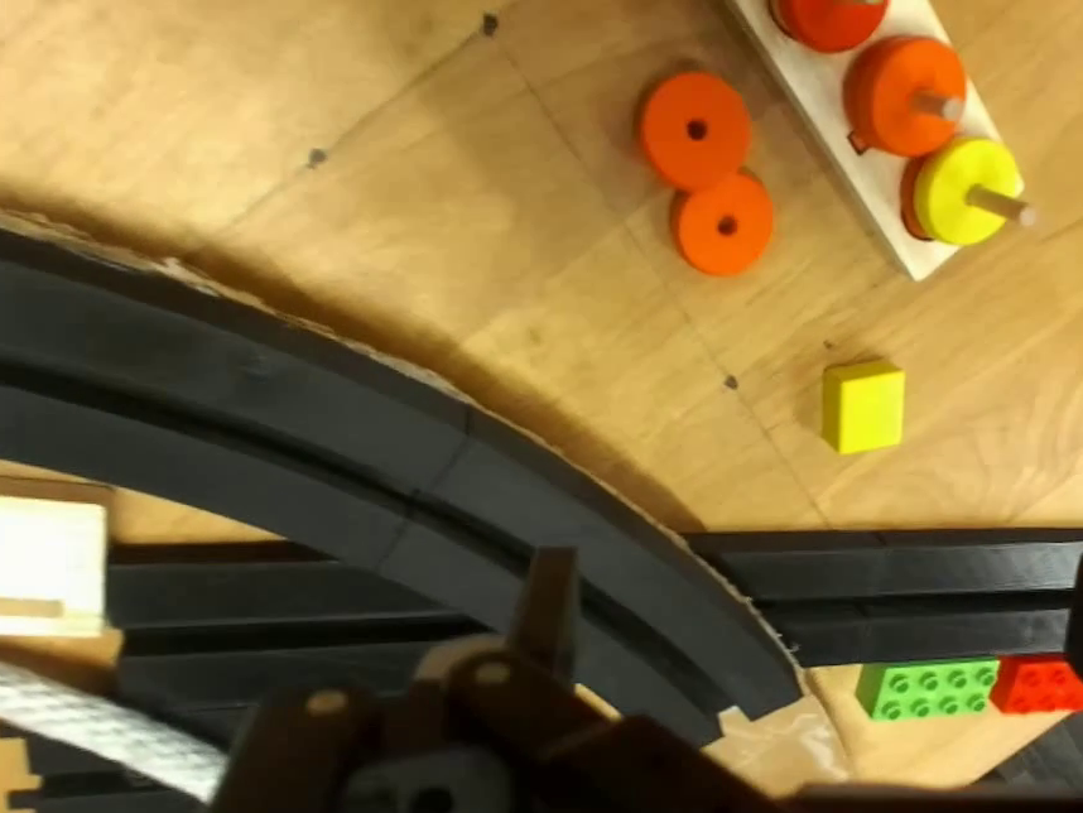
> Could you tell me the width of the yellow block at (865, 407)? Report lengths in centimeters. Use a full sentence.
A grasp on the yellow block at (865, 407) requires a jaw opening of about 3.4 cm.
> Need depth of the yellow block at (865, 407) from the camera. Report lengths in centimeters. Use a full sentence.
The distance between the lens and the yellow block at (865, 407) is 37.0 cm.
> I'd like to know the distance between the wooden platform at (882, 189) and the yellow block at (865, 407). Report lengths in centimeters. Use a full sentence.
As the crow flies, the wooden platform at (882, 189) to the yellow block at (865, 407) is 8.5 cm.
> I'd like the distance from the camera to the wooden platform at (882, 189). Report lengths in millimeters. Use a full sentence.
The range from the camera to the wooden platform at (882, 189) is 333 mm.
